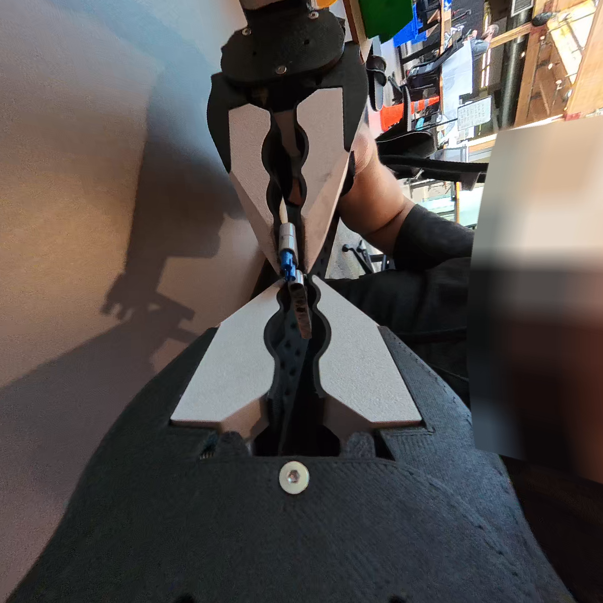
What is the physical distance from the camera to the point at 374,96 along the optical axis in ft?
2.572

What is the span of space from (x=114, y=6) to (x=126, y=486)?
9.64 inches

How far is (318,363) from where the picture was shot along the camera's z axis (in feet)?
0.263

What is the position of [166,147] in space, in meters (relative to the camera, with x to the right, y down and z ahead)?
(-0.094, -0.107, 0.175)

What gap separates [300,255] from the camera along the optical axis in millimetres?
124

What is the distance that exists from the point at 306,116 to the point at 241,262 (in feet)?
0.434

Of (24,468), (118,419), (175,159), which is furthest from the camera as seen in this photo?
(175,159)

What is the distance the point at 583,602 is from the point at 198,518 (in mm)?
323

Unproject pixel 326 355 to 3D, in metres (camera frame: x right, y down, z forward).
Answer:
(0.008, 0.018, 0.083)

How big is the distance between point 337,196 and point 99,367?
0.523 feet

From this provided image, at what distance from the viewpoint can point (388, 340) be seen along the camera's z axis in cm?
8.9

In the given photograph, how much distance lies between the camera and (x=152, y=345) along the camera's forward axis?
0.165 meters

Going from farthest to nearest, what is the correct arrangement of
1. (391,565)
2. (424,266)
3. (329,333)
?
(424,266), (329,333), (391,565)

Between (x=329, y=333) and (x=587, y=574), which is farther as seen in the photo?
(x=587, y=574)

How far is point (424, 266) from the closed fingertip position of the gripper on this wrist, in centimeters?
29.3

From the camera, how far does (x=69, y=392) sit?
0.424 ft

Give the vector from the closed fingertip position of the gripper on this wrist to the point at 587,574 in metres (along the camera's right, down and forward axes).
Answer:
(0.212, 0.216, 0.035)

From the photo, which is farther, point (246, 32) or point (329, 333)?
point (246, 32)

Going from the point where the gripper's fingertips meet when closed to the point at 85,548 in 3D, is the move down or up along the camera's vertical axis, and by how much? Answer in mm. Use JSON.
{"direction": "down", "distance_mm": 55}

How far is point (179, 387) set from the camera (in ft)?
0.240

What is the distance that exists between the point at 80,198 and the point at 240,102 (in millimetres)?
102

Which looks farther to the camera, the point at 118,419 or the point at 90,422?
the point at 90,422

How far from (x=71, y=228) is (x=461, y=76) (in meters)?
4.687

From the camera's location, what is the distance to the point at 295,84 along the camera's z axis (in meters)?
0.144

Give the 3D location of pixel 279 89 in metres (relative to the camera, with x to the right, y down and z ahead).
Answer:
(-0.013, -0.122, 0.146)

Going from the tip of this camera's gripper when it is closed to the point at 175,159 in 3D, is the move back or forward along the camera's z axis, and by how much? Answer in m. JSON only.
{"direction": "forward", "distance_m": 0.028}

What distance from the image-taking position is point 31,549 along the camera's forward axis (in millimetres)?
117
